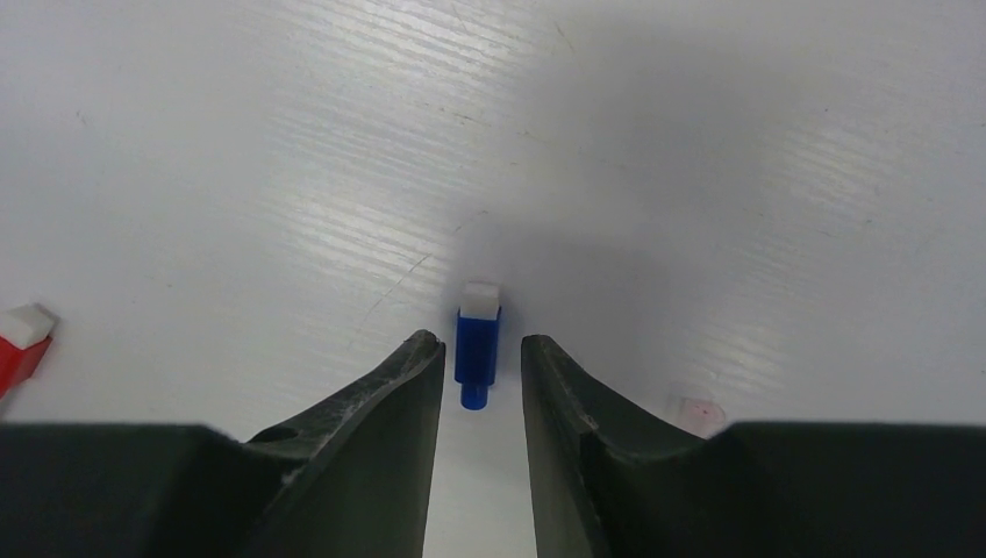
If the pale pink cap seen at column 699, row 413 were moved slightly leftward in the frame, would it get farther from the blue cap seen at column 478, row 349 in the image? no
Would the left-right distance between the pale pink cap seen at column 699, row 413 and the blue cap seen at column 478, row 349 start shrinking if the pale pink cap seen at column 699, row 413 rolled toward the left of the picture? yes
